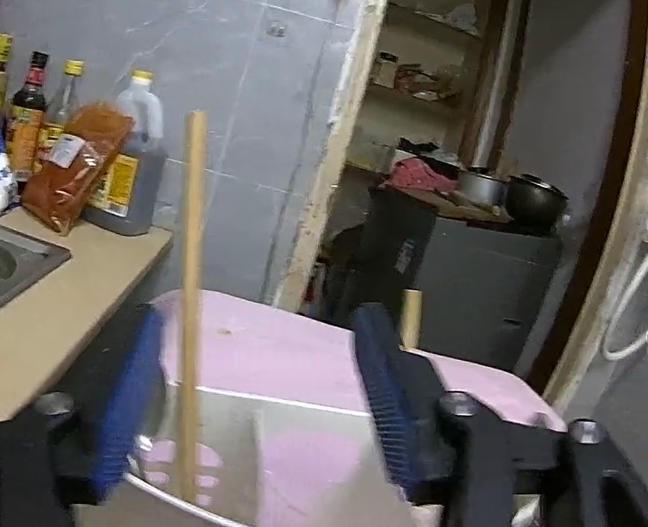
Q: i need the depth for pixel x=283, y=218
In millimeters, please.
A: Maybe 778 millimeters.
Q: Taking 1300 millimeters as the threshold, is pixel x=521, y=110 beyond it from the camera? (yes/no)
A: Yes
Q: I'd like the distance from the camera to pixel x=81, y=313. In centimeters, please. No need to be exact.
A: Approximately 40 centimeters.
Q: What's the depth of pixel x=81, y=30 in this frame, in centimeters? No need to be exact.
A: The depth is 63 centimeters.
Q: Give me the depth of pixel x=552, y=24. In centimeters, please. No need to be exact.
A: Close to 152 centimeters.
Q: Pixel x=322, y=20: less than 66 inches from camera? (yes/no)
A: Yes
